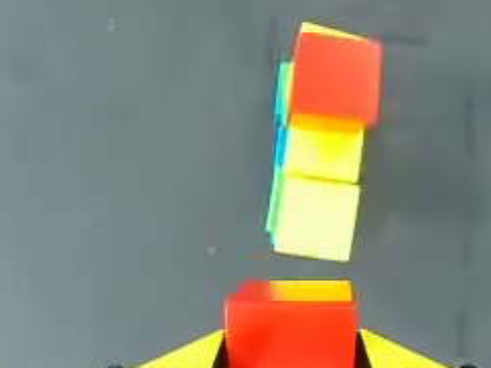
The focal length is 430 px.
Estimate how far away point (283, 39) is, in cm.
26.1
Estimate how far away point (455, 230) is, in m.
0.262
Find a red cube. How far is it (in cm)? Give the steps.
Location: (337, 68)
Endpoints: (293, 77), (378, 82)
Size in the image = sqrt((378 - 293)^2 + (82 - 77)^2) = 85 px
Physical size: about 2.9 cm
Distance = focal length * physical size / size in the image = 430 * 2.9 / 85 = 14.7 cm
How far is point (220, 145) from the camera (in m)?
0.256
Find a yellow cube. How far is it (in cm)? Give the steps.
Location: (319, 210)
Endpoints: (309, 257), (322, 179)
Size in the image = sqrt((322 - 309)^2 + (257 - 179)^2) = 79 px
Physical size: about 3.1 cm
Distance = focal length * physical size / size in the image = 430 * 3.1 / 79 = 16.9 cm
